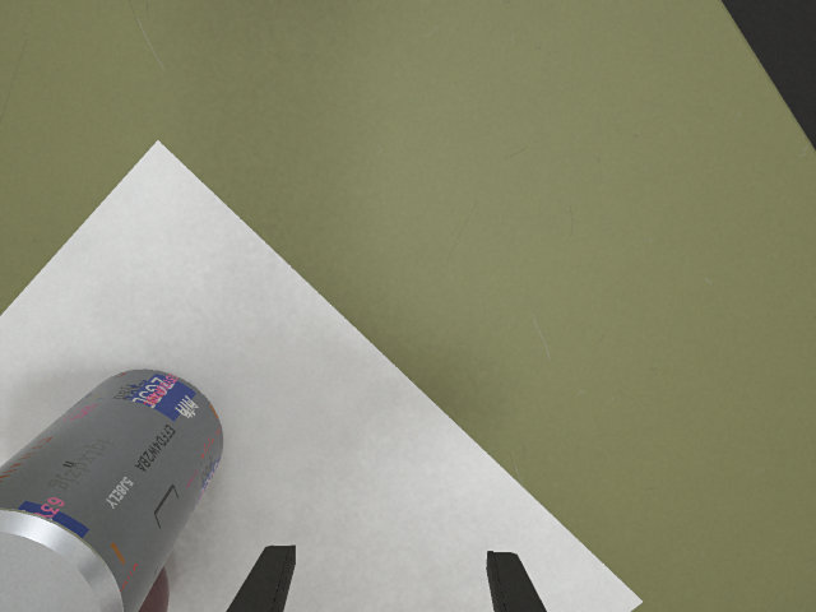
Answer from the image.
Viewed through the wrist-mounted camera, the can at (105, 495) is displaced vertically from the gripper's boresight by 0.1 in up.
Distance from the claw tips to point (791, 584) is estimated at 10.1 in.
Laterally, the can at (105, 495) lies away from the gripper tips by 3.6 in left.
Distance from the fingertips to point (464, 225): 5.8 in.
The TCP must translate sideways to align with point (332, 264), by 1.1 in left.
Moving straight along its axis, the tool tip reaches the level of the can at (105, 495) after 1.1 in.
